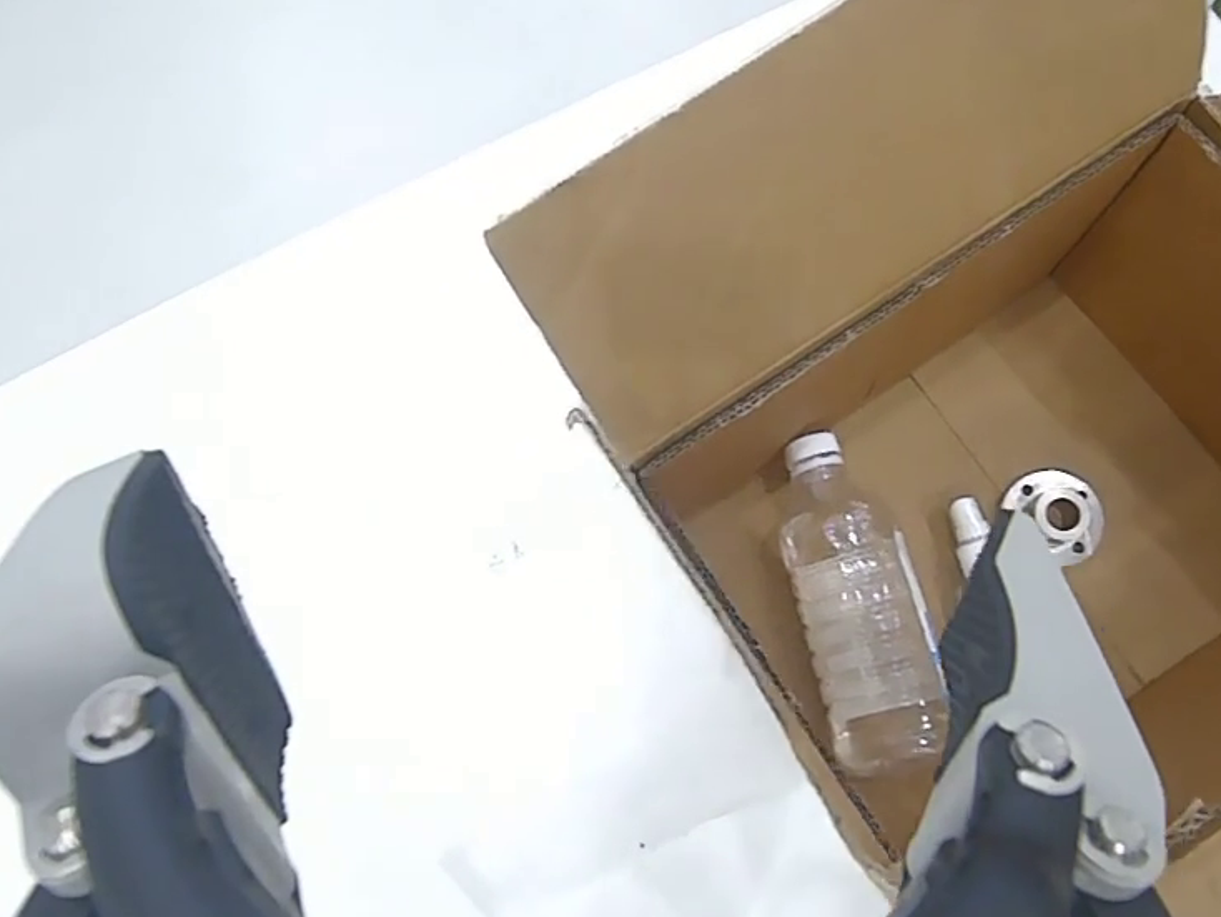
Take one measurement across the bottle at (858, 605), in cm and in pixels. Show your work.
Physical span ≈ 6.2 cm
Opposite edges: (801, 621), (917, 589)
Span in pixels = √((917 − 801)² + (621 − 589)²) = 120 px
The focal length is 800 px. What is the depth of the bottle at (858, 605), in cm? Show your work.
Distance from the camera = focal length × physical span / span in pixels = 800 × 6.2 / 120 = 41.3 cm
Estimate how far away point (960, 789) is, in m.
0.084
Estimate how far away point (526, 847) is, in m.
0.465
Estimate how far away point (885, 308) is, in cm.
33.8
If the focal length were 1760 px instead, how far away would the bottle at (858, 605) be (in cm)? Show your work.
Distance from the camera = focal length × physical span / span in pixels = 1760 × 6.2 / 120 = 90.9 cm
